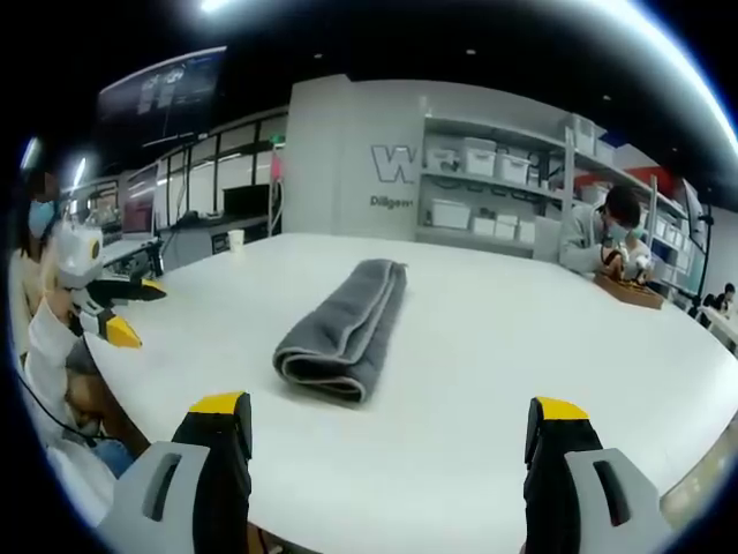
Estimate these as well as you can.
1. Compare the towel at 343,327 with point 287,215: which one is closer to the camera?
The nearer to the camera, of the towel at 343,327 and point 287,215, is the towel at 343,327.
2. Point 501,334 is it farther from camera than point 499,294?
Nope
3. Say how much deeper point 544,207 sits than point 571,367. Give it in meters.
The range offset of point 544,207 beyond point 571,367 is 2.04 m.
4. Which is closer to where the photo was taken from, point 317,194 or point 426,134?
Checking point 317,194 against point 426,134, the one with less depth is point 426,134.
